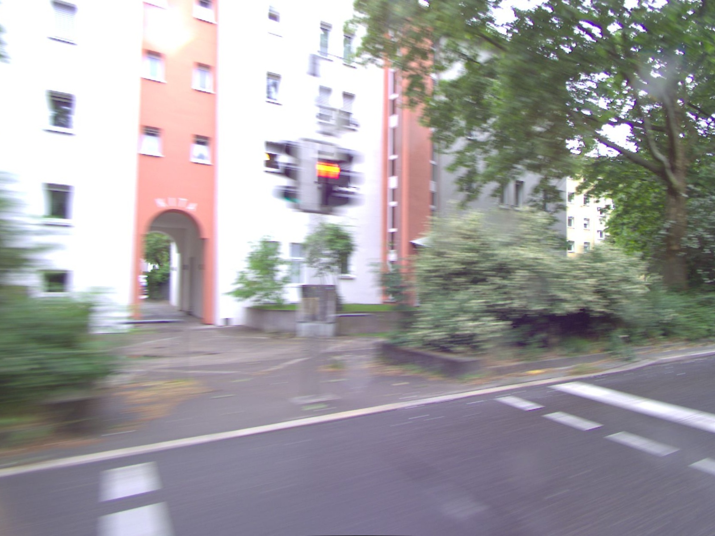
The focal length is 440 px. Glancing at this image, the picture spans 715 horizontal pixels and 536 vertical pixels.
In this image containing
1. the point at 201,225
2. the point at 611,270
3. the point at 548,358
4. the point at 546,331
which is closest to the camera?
the point at 548,358

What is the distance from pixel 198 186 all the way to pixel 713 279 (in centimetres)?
1673

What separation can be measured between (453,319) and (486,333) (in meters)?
0.55

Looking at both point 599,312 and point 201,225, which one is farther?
point 201,225

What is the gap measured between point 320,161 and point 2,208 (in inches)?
120

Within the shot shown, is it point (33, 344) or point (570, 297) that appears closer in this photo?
point (33, 344)

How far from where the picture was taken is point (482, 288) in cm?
704

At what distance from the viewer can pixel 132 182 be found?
15.7 metres

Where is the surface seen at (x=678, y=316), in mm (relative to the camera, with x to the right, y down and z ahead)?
(6847, 1001, 9304)

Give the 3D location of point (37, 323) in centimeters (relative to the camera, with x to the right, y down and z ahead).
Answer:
(-318, 53, 442)

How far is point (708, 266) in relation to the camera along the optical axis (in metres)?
11.0

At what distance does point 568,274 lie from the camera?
788 centimetres

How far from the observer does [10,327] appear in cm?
431

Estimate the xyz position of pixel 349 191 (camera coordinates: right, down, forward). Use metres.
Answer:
(-0.10, -0.89, 5.39)

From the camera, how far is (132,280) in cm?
1570

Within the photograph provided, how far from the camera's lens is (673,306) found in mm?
9671

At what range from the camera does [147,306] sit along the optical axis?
2327cm

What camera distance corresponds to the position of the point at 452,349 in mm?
6865

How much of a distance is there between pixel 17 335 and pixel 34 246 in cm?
126

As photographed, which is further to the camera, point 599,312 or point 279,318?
point 279,318

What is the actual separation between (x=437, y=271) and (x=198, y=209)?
470 inches

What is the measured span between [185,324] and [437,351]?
11.7 m

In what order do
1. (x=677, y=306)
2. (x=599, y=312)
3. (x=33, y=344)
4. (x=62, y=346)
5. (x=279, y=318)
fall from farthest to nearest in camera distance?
(x=279, y=318), (x=677, y=306), (x=599, y=312), (x=62, y=346), (x=33, y=344)
